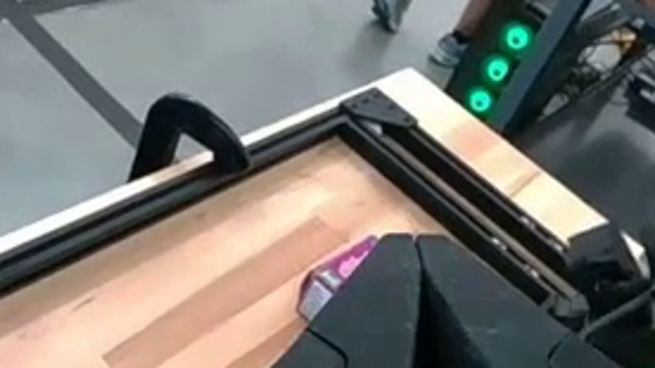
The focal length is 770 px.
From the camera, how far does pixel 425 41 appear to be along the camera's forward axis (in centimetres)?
282.2

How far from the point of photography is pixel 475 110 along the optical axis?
7.284ft

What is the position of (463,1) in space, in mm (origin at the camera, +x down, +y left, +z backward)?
(-771, -577, -3185)

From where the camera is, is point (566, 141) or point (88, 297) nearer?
point (88, 297)

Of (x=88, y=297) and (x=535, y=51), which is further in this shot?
(x=535, y=51)

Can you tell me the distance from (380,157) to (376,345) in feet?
2.193

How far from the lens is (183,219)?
609mm

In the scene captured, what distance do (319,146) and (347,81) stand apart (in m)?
1.728

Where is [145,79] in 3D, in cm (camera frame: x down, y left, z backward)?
(-28.9, 49.7, -211.6)

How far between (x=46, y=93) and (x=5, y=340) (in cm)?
158.0

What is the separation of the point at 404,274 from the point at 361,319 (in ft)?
0.048

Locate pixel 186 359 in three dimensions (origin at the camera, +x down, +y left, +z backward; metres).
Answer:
(0.116, 0.093, -0.520)

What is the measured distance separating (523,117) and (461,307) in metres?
2.054

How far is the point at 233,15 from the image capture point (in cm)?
250.6

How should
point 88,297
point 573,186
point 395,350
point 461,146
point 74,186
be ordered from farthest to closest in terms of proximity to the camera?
point 573,186
point 74,186
point 461,146
point 88,297
point 395,350

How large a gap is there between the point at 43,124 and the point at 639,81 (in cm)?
181.8

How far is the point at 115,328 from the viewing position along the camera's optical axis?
20.47 inches

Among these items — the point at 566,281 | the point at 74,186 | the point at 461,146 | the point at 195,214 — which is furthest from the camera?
the point at 74,186

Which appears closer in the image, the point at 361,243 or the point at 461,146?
the point at 361,243

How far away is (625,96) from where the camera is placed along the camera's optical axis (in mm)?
2592

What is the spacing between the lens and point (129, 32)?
2250mm

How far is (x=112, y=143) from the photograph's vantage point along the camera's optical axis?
1894mm

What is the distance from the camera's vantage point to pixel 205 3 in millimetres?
2513
